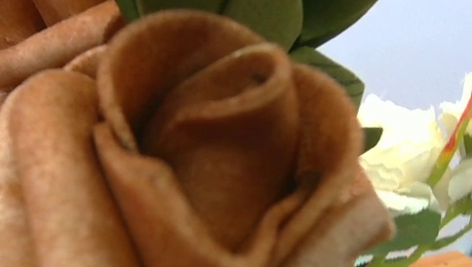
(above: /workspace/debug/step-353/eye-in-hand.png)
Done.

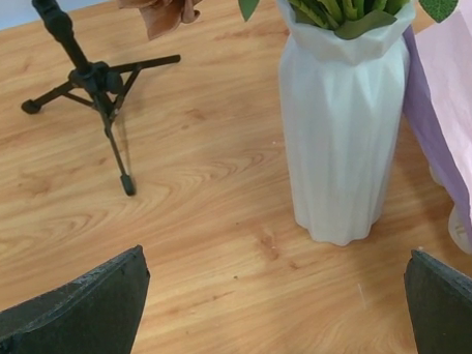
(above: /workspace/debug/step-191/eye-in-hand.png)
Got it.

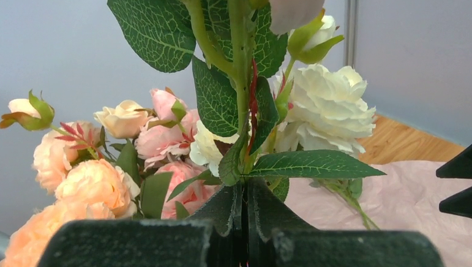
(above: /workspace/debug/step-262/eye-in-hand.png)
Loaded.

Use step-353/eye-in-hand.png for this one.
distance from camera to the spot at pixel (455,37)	0.777 meters
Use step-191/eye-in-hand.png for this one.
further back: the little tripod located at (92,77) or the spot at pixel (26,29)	the spot at pixel (26,29)
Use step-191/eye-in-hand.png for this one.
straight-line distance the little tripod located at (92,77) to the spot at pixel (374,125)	0.310 meters
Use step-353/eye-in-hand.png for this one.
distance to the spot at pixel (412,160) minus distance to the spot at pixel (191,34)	0.096 meters
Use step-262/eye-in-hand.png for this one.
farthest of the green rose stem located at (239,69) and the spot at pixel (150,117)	the spot at pixel (150,117)
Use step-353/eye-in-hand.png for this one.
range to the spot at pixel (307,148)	0.070 meters
